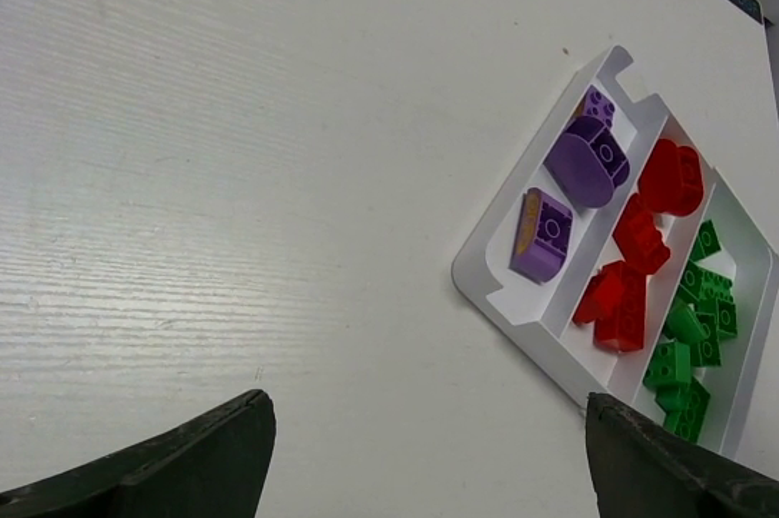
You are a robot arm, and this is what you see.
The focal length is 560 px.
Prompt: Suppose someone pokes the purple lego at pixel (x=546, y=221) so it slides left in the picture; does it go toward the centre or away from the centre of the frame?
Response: toward the centre

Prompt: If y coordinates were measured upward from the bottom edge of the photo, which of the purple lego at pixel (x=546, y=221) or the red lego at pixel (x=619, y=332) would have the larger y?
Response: the purple lego

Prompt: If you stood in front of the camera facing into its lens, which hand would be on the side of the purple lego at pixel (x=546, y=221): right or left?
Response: left

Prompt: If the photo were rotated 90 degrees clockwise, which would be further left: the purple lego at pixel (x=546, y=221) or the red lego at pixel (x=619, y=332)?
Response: the red lego

